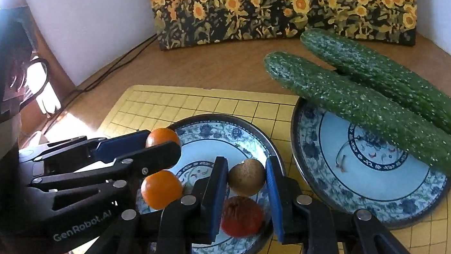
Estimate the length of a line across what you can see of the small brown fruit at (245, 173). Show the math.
True size ≈ 2.1 cm
Opposite edges: (239, 163), (256, 193)
Size in the image = √((256 − 239)² + (193 − 163)²) = 34 px
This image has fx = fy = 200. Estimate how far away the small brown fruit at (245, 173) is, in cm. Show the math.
Depth = focal length × true size / size in the image = 200 × 2.1 / 34 = 12.4 cm
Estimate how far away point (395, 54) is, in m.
0.241
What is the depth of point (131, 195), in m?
0.075
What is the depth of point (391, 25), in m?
0.243
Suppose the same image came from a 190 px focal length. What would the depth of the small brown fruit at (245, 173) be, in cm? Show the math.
Depth = focal length × true size / size in the image = 190 × 2.1 / 34 = 11.7 cm
